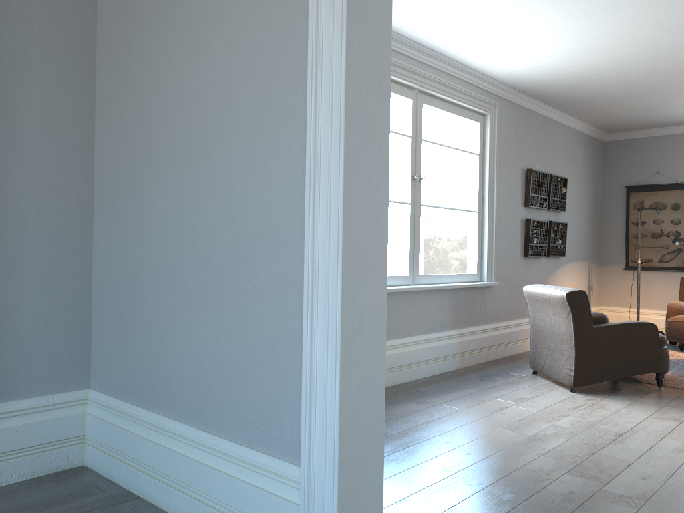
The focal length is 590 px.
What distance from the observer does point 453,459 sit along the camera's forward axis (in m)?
3.02

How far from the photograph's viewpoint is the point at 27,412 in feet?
8.75

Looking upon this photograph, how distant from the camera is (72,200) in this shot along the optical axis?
2.83 metres

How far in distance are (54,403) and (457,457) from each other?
1.99 meters

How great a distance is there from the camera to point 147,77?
2.58 meters

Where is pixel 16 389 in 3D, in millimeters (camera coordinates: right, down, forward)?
(-1462, 615, 2659)

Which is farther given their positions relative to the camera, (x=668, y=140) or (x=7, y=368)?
(x=668, y=140)

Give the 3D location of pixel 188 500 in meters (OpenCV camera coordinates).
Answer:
(-0.58, 0.95, 2.26)

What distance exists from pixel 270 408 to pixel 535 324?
367cm

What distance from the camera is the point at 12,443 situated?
2610 millimetres

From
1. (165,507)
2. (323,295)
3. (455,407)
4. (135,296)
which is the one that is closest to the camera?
(323,295)

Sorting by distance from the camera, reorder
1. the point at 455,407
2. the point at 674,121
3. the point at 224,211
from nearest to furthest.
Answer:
the point at 224,211 → the point at 455,407 → the point at 674,121

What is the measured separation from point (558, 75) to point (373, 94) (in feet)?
14.1

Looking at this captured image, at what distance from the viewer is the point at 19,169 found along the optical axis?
2657mm

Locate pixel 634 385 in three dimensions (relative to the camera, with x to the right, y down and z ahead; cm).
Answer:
(238, 108, 482)

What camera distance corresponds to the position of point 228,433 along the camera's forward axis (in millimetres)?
2165

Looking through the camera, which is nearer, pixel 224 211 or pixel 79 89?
pixel 224 211

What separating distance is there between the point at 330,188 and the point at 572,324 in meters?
3.32

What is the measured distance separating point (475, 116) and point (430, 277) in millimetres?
1703

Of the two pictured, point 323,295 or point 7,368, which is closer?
point 323,295

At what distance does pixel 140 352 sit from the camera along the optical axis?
2.59 m

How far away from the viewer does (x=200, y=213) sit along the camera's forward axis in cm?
230

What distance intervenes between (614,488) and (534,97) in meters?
4.66
